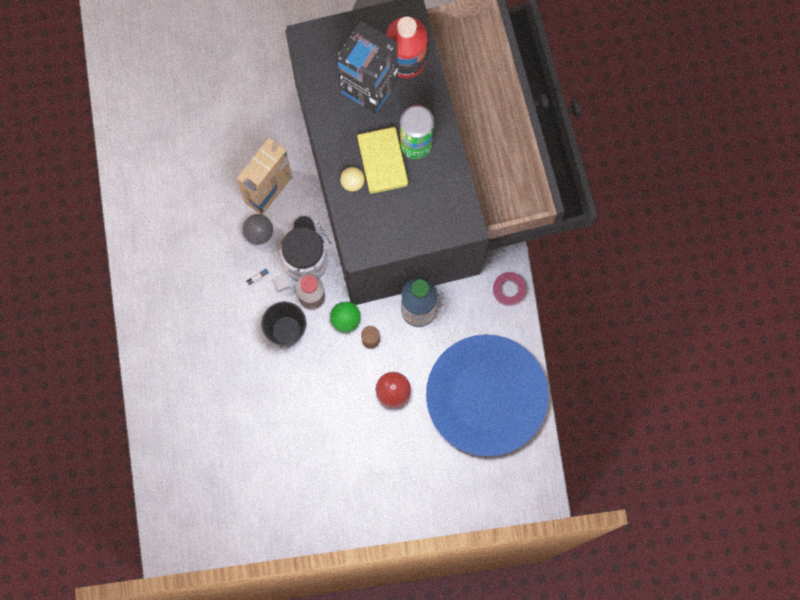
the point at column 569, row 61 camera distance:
397 centimeters.
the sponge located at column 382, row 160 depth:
273 centimeters.
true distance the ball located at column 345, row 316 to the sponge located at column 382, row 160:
34 centimeters.
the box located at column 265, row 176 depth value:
287 centimeters.
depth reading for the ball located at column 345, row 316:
294 centimeters.
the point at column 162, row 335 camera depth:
299 centimeters.
